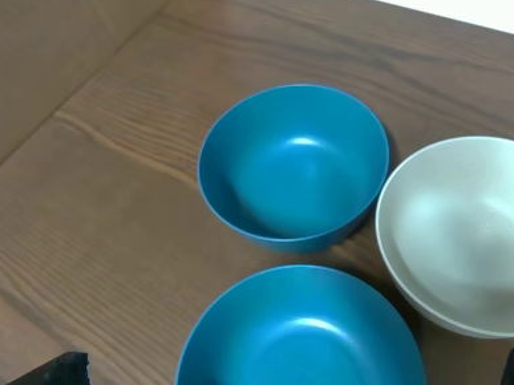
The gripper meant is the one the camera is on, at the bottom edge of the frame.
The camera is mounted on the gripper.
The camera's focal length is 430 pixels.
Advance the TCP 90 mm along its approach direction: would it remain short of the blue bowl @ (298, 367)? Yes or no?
yes

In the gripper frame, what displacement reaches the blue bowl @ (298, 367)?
right 0.8 cm; down 18.5 cm; forward 18.9 cm

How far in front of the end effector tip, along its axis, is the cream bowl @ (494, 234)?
27.1 cm

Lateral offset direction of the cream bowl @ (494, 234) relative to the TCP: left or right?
right

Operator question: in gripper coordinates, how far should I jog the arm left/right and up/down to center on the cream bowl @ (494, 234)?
right 18.6 cm; down 10.8 cm

